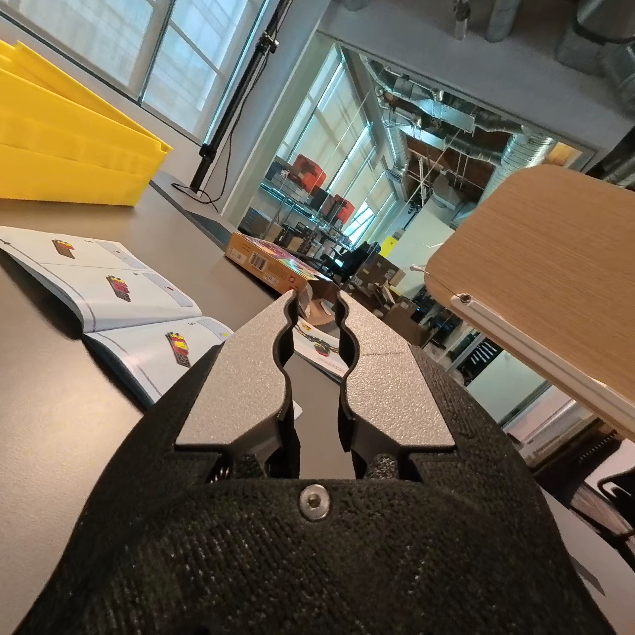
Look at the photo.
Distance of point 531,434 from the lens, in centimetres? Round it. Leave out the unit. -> 334
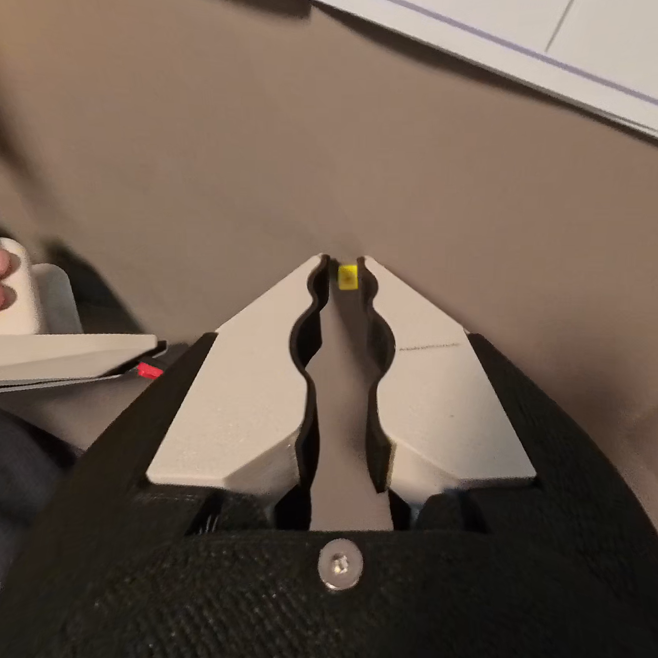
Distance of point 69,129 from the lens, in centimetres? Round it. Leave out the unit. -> 15
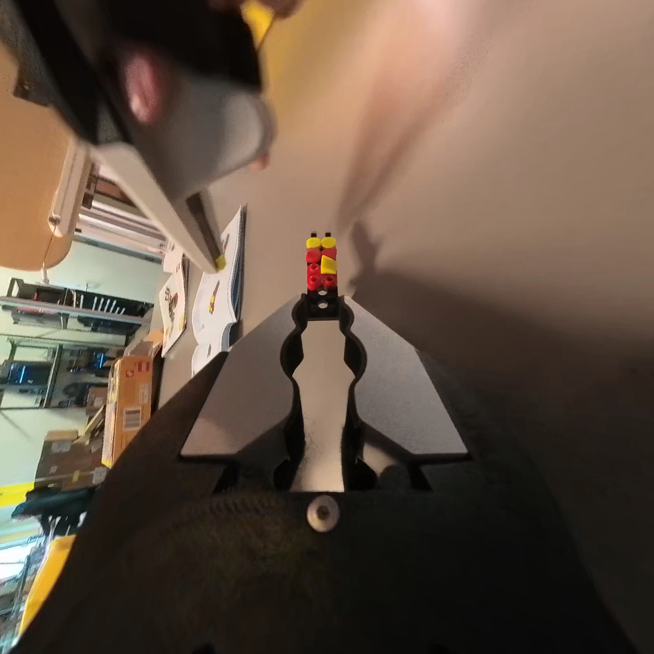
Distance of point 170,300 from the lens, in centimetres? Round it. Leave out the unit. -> 46
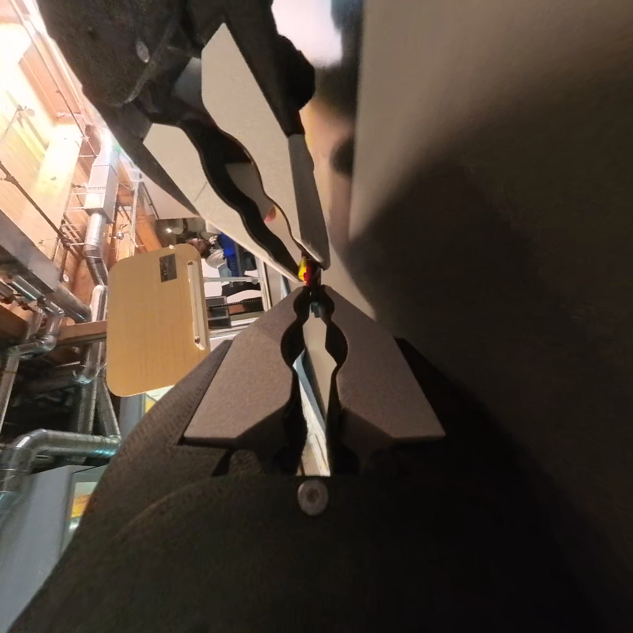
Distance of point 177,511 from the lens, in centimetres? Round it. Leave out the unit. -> 5
